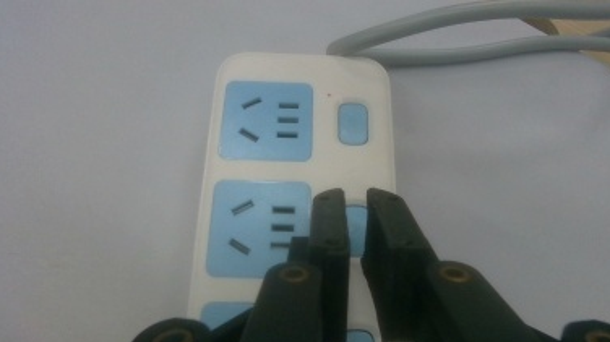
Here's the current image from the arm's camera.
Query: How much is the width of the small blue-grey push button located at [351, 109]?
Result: 11 mm
